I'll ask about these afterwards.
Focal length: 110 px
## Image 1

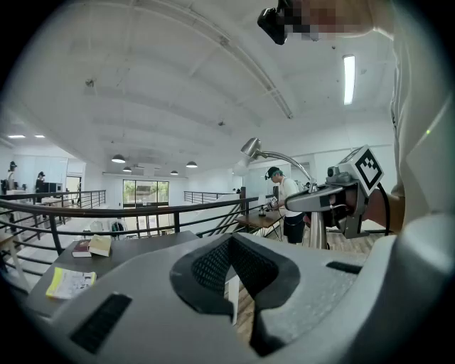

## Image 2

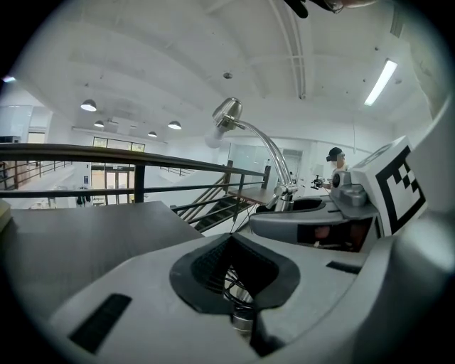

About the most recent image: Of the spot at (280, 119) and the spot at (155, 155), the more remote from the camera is the spot at (280, 119).
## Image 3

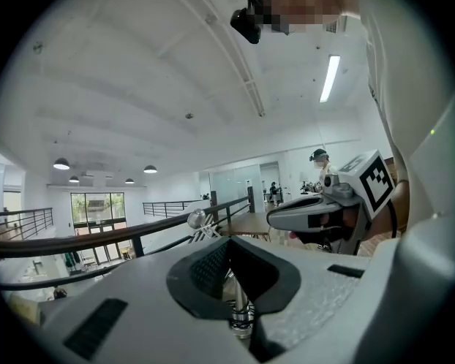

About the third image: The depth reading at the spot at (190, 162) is 4.46 m.
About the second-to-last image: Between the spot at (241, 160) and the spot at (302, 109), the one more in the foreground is the spot at (302, 109).
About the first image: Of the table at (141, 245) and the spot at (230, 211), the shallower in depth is the table at (141, 245).
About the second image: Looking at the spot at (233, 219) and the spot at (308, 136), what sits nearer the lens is the spot at (233, 219).
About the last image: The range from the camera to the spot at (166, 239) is 2.09 m.
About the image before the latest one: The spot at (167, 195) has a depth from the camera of 2.24 m.
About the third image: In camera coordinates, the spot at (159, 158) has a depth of 5.34 m.
